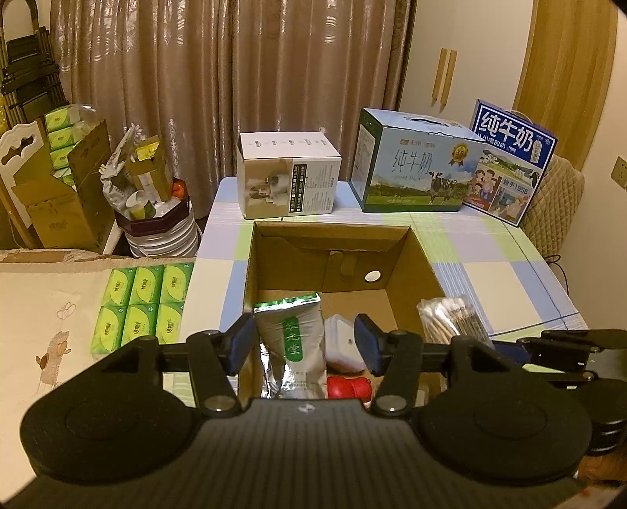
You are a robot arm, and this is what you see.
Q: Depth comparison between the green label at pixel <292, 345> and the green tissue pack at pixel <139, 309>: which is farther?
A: The green tissue pack
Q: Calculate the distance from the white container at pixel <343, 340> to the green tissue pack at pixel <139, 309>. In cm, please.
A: 49.2 cm
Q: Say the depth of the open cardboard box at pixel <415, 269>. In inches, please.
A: 14.2 in
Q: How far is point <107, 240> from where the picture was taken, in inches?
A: 36.9 in
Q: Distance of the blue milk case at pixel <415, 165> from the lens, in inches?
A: 21.8 in
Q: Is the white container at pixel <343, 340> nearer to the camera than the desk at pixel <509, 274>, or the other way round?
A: The white container
